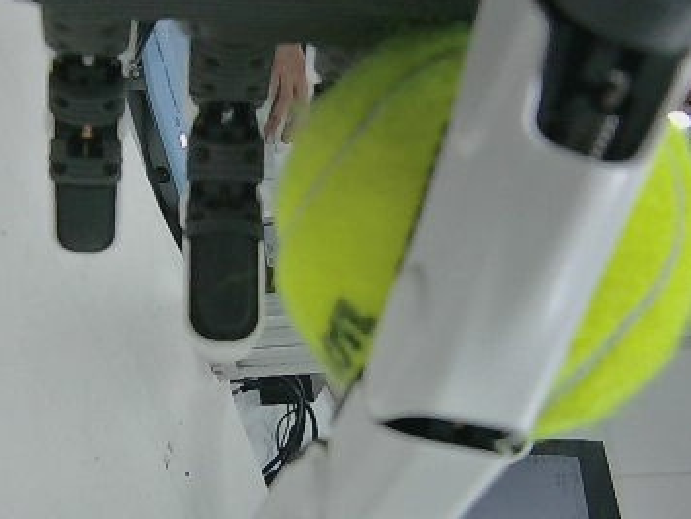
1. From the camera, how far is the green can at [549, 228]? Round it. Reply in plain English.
I can't spot any green can.
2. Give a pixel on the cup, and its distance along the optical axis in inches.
I can't see the cup here.
